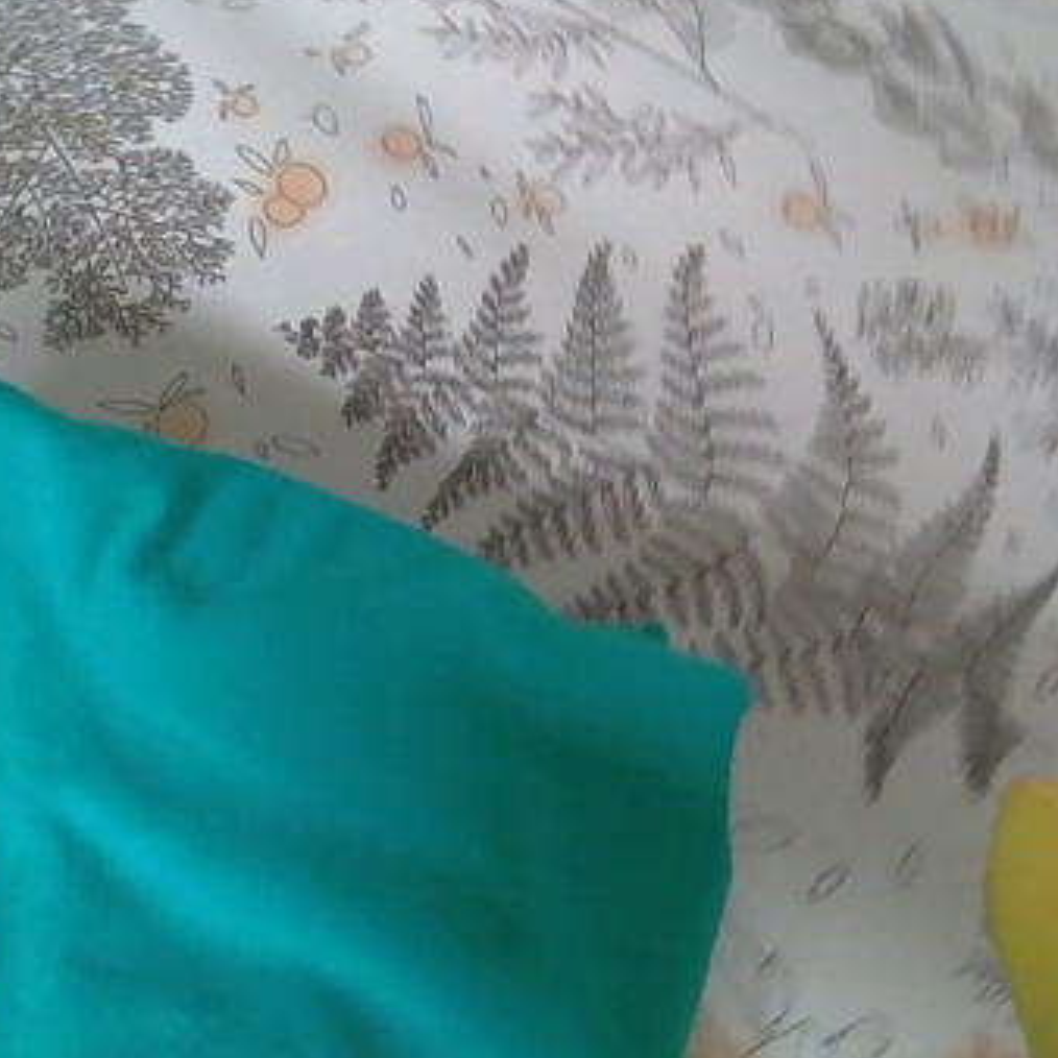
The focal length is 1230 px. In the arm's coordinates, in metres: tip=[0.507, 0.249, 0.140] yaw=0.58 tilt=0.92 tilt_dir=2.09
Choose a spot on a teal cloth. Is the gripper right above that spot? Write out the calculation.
Teal cloth: at (352, 837)
Where the gripper would land: (425, 941)
Error right in the picture ≈ -0.012 m
Error up in the picture ≈ 0.010 m
Picture right, in the arm's axes = (cos(yaw), sin(yaw)) = (cos(0.58), sin(0.58)) = (0.836, 0.548)
Picture up, in the arm's axes = (-sin(yaw), cos(yaw)) = (-0.548, 0.836)
Move = error right × picture right + error up × picture up = -0.012 × (0.836, 0.548) + 0.010 × (-0.548, 0.836) = (-0.016, 0.002) m
Goal = tip + move = (0.507, 0.249) + (-0.016, 0.002) = (0.491, 0.251) m
Length of the move = √((-0.016)² + 0.002²) = 0.016 m
Lined up (within 0.02 m)? 0.016 < 0.02, so yes
